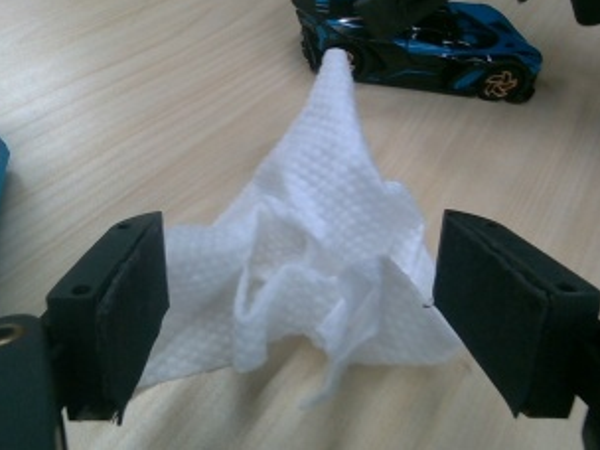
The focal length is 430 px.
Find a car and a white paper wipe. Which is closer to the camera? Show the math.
Car: pixel (458, 54), depth ≈ 22.7 cm
White paper wipe: pixel (334, 293), depth ≈ 12.7 cm
Comparison: 12.7 < 22.7
Closer: white paper wipe
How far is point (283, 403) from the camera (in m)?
0.132
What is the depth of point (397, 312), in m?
0.118
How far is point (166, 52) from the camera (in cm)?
24.4
